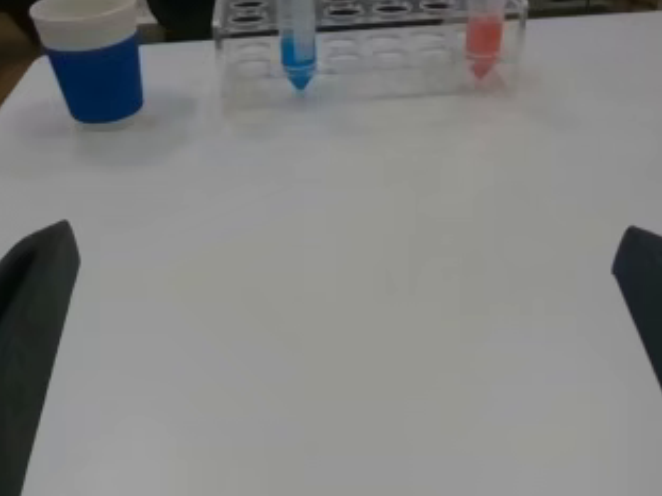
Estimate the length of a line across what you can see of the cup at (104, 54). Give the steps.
Real size ≈ 6.5 cm
Endpoints: (49, 59), (138, 52)
Size in the image = sqrt((138 - 49)^2 + (59 - 52)^2) = 89 px
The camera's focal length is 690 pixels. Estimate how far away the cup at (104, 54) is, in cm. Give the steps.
Depth = focal length * real size / size in the image = 690 * 6.5 / 89 = 50.4 cm
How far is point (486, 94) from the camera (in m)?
0.552
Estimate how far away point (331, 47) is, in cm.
59.1
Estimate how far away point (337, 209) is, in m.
0.435
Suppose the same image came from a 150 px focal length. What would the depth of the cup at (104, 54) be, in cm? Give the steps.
Depth = focal length * real size / size in the image = 150 * 6.5 / 89 = 11.0 cm
